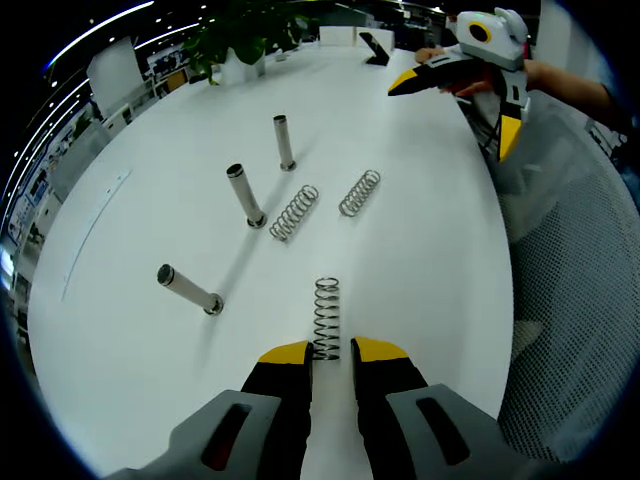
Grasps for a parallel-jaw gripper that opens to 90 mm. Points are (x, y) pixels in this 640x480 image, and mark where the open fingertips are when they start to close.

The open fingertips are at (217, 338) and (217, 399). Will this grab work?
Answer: No

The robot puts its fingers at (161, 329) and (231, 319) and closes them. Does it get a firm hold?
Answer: No

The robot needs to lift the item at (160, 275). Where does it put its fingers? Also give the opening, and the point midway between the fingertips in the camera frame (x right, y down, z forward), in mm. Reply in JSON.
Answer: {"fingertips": [[187, 337], [200, 253]], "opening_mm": 58, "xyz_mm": [-87, 31, 113]}

